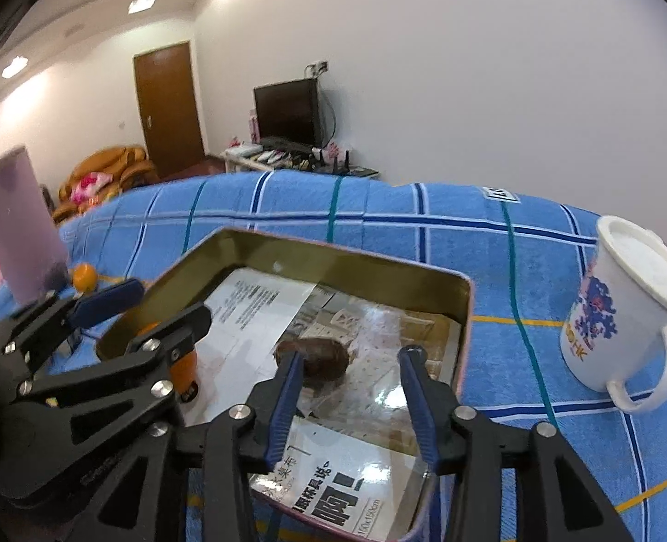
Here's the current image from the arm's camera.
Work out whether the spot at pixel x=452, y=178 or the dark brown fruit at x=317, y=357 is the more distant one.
The spot at pixel x=452, y=178

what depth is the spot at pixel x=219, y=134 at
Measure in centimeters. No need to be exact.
About 323 cm

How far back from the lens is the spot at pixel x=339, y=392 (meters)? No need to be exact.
About 0.15 m

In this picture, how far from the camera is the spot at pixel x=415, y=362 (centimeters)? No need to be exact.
About 10 cm

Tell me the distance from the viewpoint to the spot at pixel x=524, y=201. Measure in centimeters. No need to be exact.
About 22 cm

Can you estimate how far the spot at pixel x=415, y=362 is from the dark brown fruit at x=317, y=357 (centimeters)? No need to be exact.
About 5 cm

